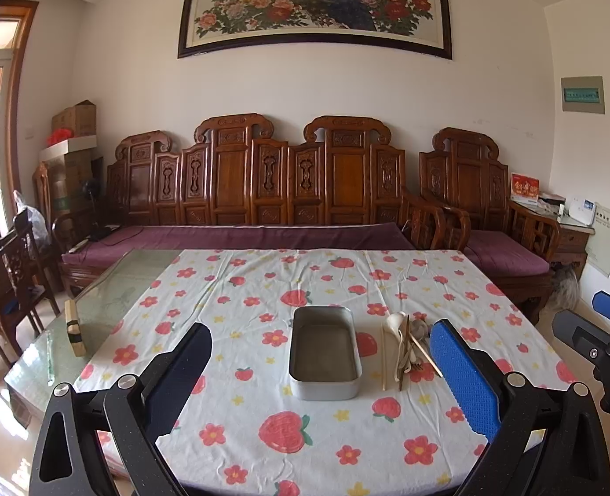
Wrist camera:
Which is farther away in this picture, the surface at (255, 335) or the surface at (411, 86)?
the surface at (411, 86)

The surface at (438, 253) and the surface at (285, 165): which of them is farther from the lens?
the surface at (285, 165)

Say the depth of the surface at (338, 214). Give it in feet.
5.1 ft

